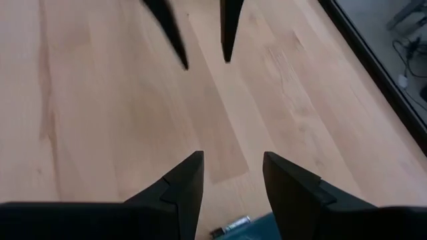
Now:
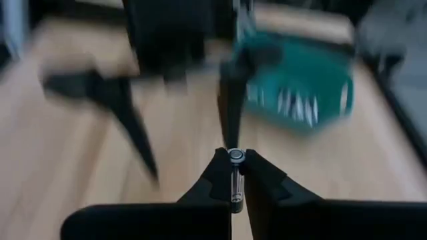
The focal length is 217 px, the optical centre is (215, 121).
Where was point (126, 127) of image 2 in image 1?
moved
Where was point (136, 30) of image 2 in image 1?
moved
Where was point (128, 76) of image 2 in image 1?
moved
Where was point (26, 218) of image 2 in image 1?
out of view
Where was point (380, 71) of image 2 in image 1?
out of view
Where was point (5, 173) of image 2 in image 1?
out of view
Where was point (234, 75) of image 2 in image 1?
moved
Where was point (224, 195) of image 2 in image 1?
on the gripper
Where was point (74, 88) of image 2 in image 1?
moved
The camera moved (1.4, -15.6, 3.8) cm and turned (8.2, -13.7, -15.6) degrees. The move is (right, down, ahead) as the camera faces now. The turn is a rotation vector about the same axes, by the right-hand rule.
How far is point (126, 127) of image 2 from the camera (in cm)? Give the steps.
Match in image 1: it moved, so can't triangulate
Estimated depth ≈ 15.6 cm
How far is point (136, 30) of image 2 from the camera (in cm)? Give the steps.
Match in image 1: it moved, so can't triangulate
Estimated depth ≈ 14.8 cm
